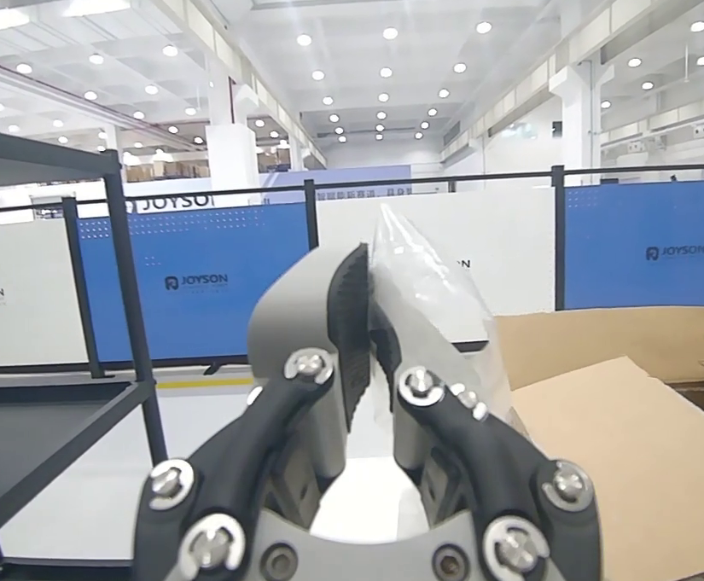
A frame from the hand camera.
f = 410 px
what is the distance from camera to the point at [58, 257] minus the distance to the point at [334, 568]
(A) 4.30m
(B) 2.44m
Answer: (B)
The point at [333, 129] or the point at [536, 259], farther from camera?
(A) the point at [333, 129]
(B) the point at [536, 259]
Answer: (A)
Distance of the point at [334, 568] relative to the point at [58, 257]?
(A) 3.04m
(B) 5.13m
(C) 1.07m
(D) 1.81m
Answer: (A)
Estimate the camera's range to the point at [65, 217].
(A) 2.43m
(B) 1.34m
Answer: (A)
Report the depth value at the point at [70, 251].
(A) 2.48m
(B) 3.56m
Answer: (A)
Give the depth of the point at [74, 289] relative to the camera.
(A) 2.52m
(B) 6.35m
(C) 10.08m
(D) 4.01m
Answer: (A)
